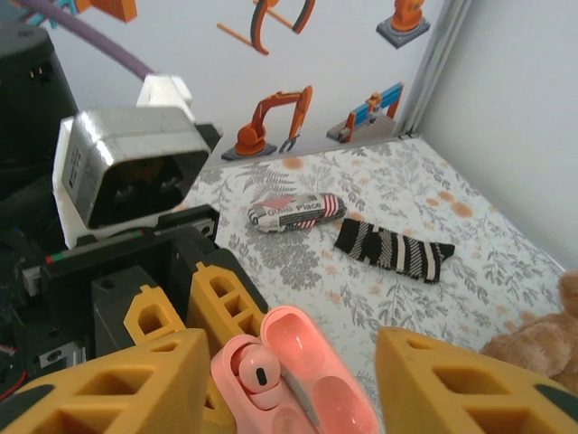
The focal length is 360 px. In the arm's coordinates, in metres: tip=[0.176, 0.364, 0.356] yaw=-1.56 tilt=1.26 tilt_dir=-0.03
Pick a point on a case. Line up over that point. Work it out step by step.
Case: at (312, 384)
Spot straight below the gripper: (276, 407)
Gap right in the image ≈ 0.013 m
Gap up in the image ≈ 0.008 m
Image right, in the arm's axes = (cos(yaw), sin(yaw)) = (cos(-1.56), sin(-1.56)) = (0.011, -1.000)
Image up, in the arm's axes = (-sin(yaw), cos(yaw)) = (1.000, 0.011)
Move = gap right · image right + gap up · image up = 0.013 · (0.011, -1.000) + 0.008 · (1.000, 0.011) = (0.008, -0.013) m
New position = tip + move = (0.176, 0.364) + (0.008, -0.013) = (0.184, 0.351) m
Distance to move = √(0.008² + (-0.013)²) = 0.015 m
Lined up to begin with (within 0.02 m)? 0.015 < 0.02, so yes
